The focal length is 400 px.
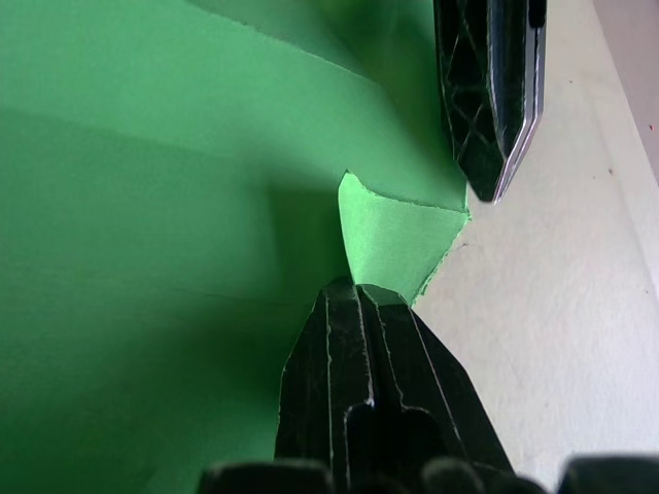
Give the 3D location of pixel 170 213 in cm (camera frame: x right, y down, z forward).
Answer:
(-3.4, -0.7, 8.7)

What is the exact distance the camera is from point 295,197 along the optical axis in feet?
0.34

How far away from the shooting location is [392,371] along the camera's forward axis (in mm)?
64

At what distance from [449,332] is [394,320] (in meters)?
0.06

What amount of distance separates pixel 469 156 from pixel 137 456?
0.12 metres

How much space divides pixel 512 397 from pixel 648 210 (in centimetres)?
17.0

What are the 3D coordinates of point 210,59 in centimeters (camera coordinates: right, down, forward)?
(-3.0, -4.7, 10.1)

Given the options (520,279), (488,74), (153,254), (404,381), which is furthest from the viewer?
(520,279)

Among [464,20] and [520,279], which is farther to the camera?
[520,279]

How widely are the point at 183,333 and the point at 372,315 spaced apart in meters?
0.04

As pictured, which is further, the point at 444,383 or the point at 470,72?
the point at 470,72

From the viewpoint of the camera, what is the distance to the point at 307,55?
118 mm

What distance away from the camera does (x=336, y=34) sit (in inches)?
4.98

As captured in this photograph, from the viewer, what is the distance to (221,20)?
10.5 centimetres

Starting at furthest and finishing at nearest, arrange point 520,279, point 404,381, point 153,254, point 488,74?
point 520,279, point 488,74, point 153,254, point 404,381

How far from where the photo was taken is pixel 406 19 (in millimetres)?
146

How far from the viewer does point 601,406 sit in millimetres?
158

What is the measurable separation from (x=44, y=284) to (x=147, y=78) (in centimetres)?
5.1

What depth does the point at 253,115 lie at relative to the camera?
0.339 ft

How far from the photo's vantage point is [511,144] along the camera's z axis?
0.12 meters

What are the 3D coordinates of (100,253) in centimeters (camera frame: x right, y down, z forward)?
(-4.5, 0.2, 7.8)

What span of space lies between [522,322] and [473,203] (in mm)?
47

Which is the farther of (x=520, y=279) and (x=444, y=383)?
(x=520, y=279)
